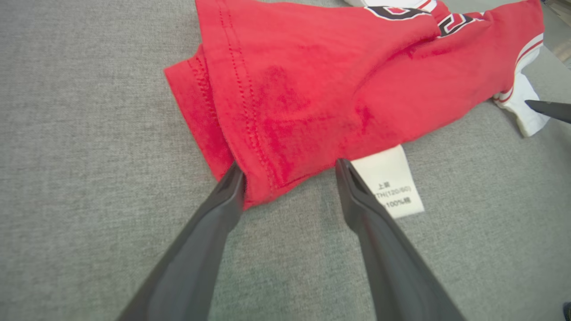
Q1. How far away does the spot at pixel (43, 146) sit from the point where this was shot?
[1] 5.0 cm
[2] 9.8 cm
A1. 2

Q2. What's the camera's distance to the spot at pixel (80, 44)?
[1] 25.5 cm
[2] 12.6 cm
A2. 2

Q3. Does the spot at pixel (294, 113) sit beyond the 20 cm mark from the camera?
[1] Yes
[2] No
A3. 2

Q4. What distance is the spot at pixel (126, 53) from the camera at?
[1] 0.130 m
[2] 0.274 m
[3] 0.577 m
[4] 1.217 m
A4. 1

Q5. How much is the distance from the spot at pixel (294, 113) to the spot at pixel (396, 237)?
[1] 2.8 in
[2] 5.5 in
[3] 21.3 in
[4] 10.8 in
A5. 1

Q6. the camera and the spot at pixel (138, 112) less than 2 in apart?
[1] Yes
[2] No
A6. 2

